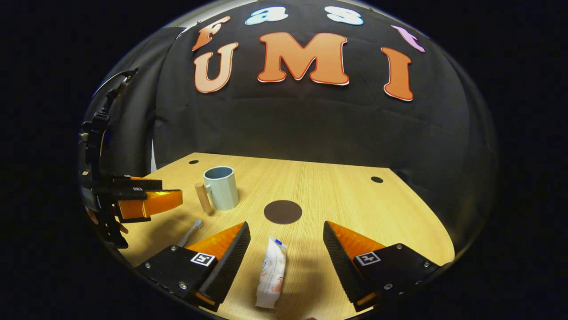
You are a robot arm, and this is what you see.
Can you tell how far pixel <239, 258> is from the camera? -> 0.103 meters.
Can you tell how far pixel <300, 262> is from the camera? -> 0.208 meters.
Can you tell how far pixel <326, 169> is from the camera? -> 0.578 meters.
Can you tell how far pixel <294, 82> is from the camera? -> 0.447 meters.
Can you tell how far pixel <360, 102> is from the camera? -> 0.447 meters.
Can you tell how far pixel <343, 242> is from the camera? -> 0.101 meters.
